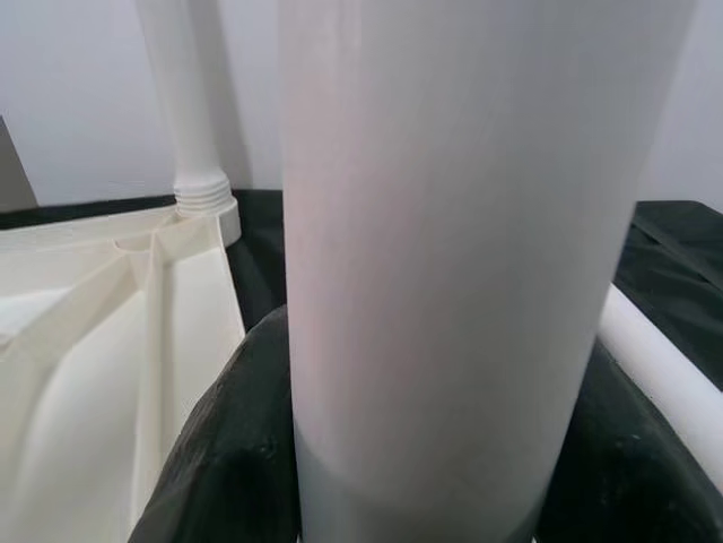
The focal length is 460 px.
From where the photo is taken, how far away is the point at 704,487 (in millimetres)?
54

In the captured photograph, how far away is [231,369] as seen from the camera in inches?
2.58

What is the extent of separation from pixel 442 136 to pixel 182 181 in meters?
0.44

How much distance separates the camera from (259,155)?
1.747 feet

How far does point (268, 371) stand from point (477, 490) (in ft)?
0.10

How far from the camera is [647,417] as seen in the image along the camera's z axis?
0.186 ft

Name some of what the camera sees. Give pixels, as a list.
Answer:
- upright white leg [452, 226]

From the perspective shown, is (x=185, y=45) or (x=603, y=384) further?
(x=185, y=45)

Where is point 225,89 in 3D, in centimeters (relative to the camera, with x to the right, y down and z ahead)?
(-14.7, -18.9, 49.3)

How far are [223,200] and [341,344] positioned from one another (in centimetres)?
44.5

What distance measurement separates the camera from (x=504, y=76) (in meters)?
0.05

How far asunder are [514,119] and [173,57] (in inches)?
17.34

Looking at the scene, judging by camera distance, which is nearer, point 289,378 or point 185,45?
point 289,378

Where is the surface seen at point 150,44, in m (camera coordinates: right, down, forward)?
(-0.188, -0.196, 0.406)

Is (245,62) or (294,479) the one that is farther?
(245,62)

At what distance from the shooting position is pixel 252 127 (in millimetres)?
518

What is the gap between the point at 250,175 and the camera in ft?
1.77

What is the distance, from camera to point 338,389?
5.4 cm
